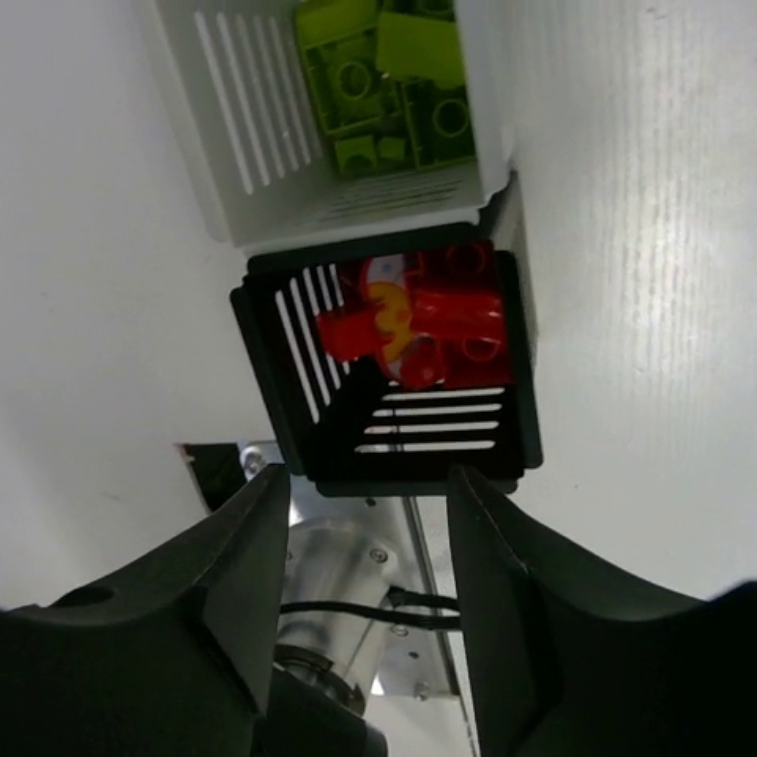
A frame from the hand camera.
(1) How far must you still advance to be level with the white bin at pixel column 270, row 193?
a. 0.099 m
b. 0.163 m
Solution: a
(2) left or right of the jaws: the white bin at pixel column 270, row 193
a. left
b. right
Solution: a
